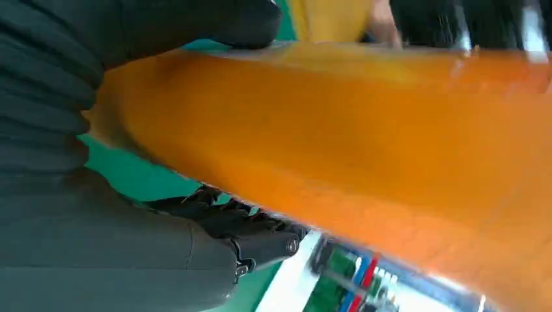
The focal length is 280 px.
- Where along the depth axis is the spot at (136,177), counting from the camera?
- 324mm
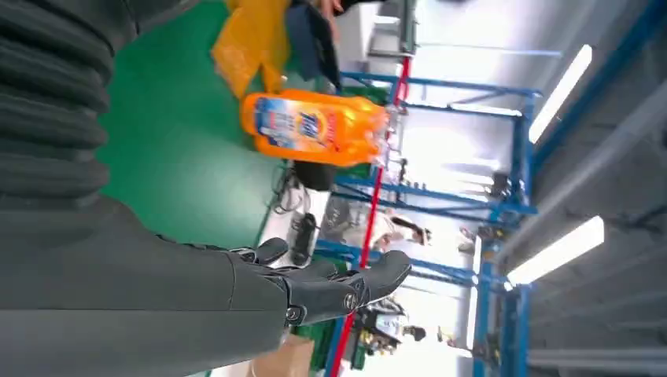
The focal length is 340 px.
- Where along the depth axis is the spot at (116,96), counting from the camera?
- 424mm
